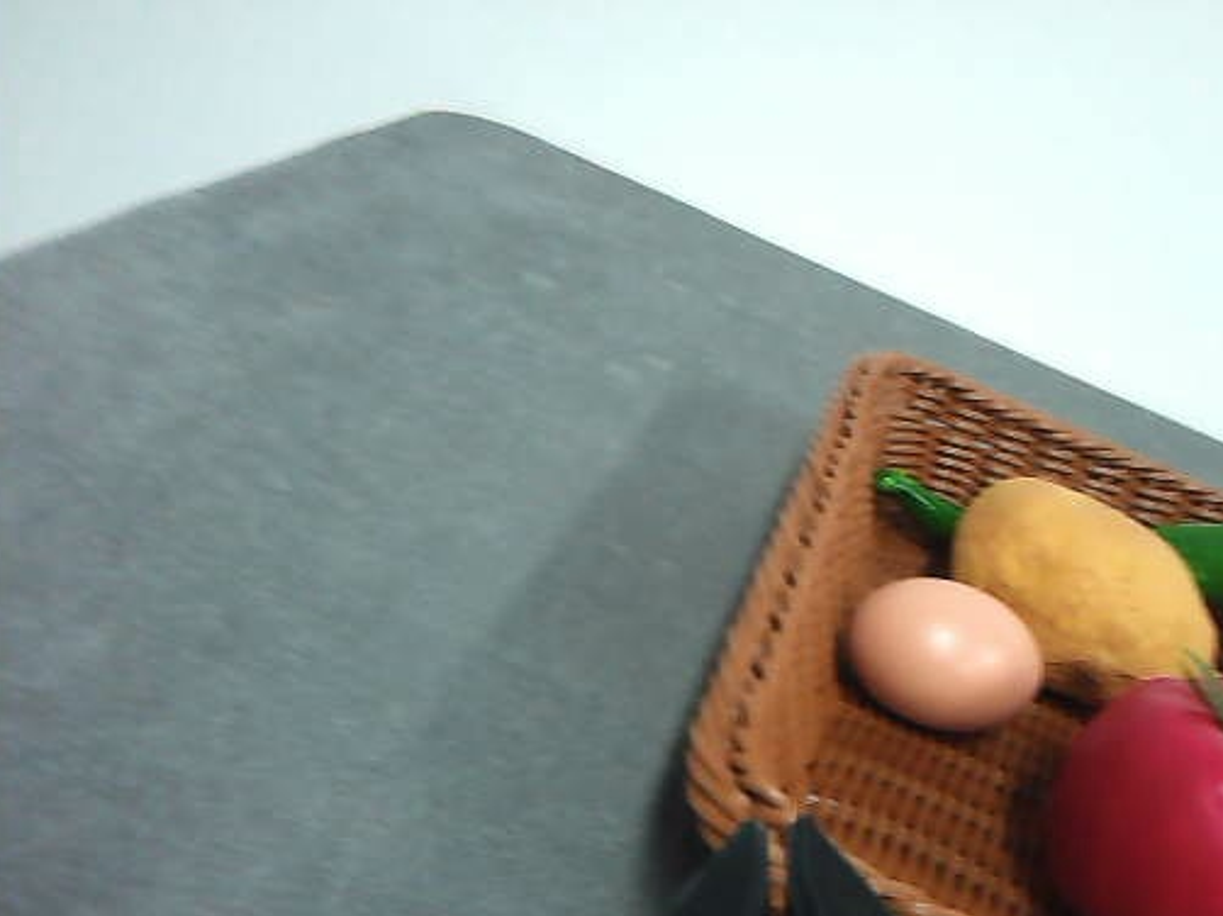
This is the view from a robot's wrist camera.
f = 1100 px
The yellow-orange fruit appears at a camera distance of 342 mm.
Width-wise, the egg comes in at 60 mm.
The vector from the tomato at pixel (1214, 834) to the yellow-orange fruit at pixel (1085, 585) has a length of 111 mm.
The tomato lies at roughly 245 mm from the camera.
